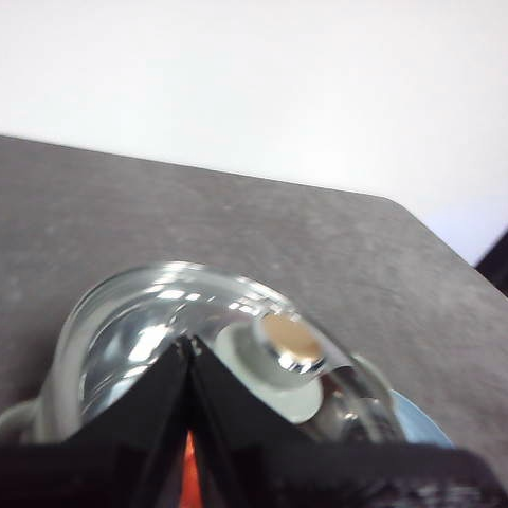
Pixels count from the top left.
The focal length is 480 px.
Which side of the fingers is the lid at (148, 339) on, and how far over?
left by 1.1 in
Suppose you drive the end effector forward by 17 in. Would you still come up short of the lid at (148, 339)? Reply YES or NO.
NO
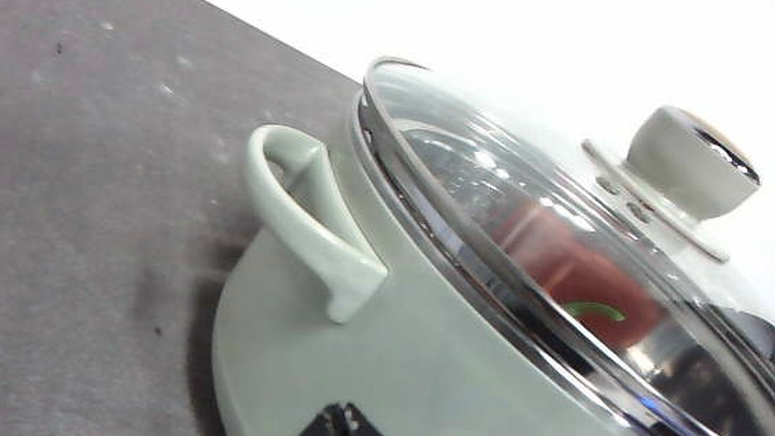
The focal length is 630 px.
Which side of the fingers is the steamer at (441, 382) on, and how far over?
right by 1.2 in
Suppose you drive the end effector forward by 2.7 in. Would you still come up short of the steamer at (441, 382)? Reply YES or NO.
NO
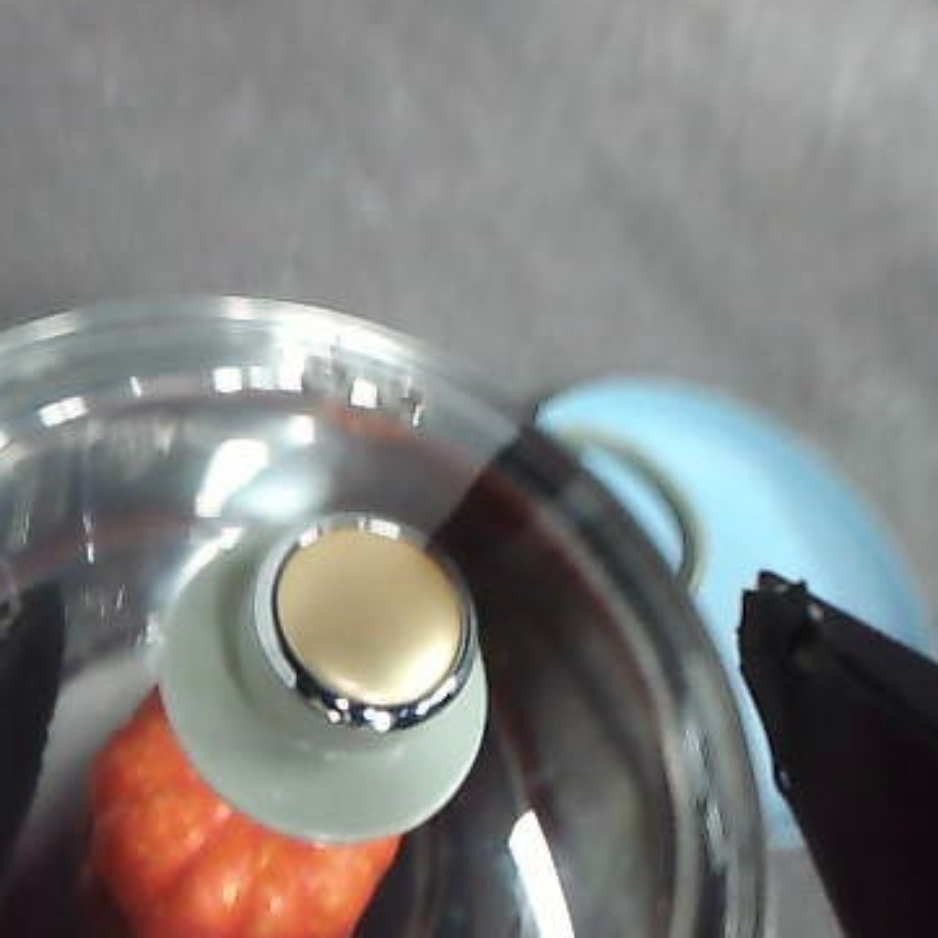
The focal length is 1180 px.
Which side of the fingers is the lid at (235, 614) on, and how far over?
left by 1.3 in
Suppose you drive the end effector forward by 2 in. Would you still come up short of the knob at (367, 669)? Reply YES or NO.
YES
